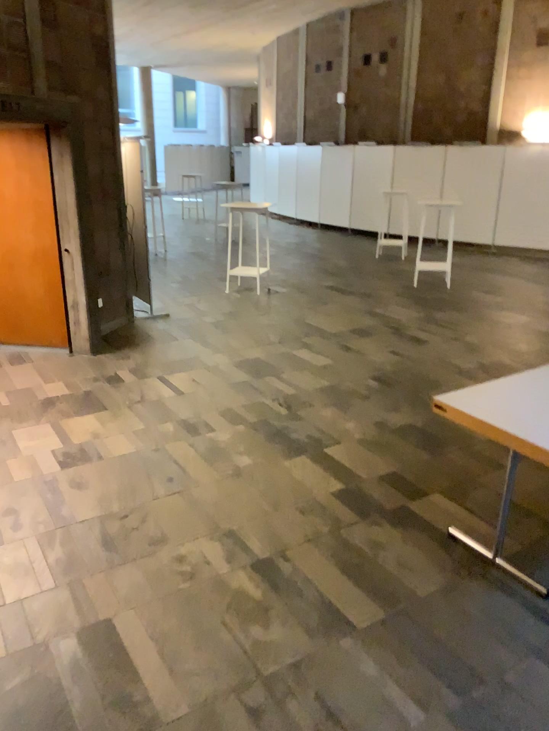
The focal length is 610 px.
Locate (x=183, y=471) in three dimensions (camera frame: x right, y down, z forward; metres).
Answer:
(-0.56, 0.70, 3.73)

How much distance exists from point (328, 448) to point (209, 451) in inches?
31.3

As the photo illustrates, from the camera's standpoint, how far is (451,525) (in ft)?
10.5

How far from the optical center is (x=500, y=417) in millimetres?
2775

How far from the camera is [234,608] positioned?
2619 mm

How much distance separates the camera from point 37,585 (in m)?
2.75

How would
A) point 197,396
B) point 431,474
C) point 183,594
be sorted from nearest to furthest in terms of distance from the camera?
point 183,594, point 431,474, point 197,396

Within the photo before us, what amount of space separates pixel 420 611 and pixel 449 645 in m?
0.20

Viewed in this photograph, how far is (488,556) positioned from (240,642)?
4.28 ft

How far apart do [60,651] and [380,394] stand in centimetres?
317

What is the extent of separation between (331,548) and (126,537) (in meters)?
1.05

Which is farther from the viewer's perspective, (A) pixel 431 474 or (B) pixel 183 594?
(A) pixel 431 474

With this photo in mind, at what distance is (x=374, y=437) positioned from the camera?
165 inches

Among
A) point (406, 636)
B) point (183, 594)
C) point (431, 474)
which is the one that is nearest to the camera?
point (406, 636)

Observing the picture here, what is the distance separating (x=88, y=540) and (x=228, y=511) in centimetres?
74

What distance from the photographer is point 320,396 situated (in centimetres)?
486

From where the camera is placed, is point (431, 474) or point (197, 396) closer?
point (431, 474)

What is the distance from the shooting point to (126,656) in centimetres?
235

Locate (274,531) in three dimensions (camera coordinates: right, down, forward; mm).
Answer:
(6, 905, 3156)

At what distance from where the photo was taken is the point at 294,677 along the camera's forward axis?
90.0 inches

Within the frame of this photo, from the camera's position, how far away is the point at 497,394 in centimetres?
305

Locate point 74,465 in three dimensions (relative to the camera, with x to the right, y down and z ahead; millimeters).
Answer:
(-1237, 672, 3768)
